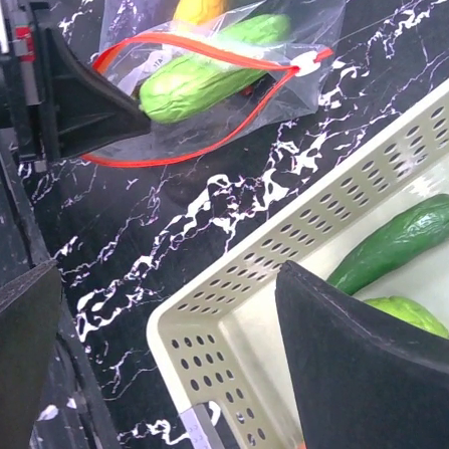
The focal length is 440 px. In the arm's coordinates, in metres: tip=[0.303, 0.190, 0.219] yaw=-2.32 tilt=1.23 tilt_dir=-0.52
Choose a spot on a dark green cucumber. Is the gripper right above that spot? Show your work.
Dark green cucumber: pixel (434, 220)
Spot straight below the gripper: (320, 304)
Error right in the image ~ 0.081 m
Error up in the image ~ 0.042 m
Image right, in the arm's axes = (cos(yaw), sin(yaw)) = (cos(-2.32), sin(-2.32)) = (-0.681, -0.732)
Image up, in the arm's axes = (-sin(yaw), cos(yaw)) = (0.732, -0.681)
Move = error right * image right + error up * image up = 0.081 * (-0.681, -0.732) + 0.042 * (0.732, -0.681) = (-0.024, -0.088) m
New position = tip + move = (0.303, 0.190) + (-0.024, -0.088) = (0.279, 0.102) m
Length of the move = sqrt((-0.024)**2 + (-0.088)**2) = 0.091 m
Lined up (within 0.02 m)? 0.091 >= 0.02, so no
